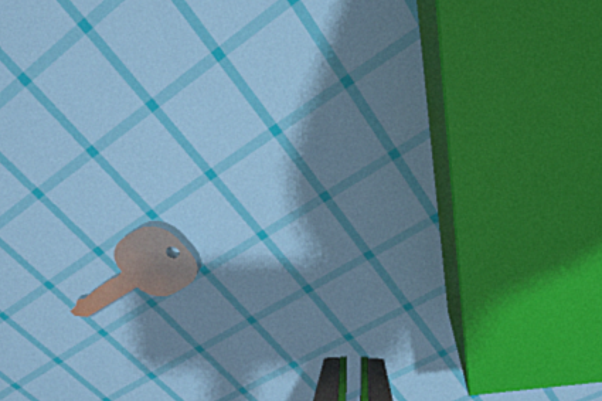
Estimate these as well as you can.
Homework: given the wrist camera view, must the robot's hand move up or down to point directly at the key?
up
Is the TCP nearer the spot at pixel (320, 189) or the block?
spot at pixel (320, 189)
Quick check: fingertips to the key, along the approach axis, how far? (in centimetres)
1.6
Which way is the key from the fingertips, left or right, and how far? (in centimetres) Count right as positive.
-6.2
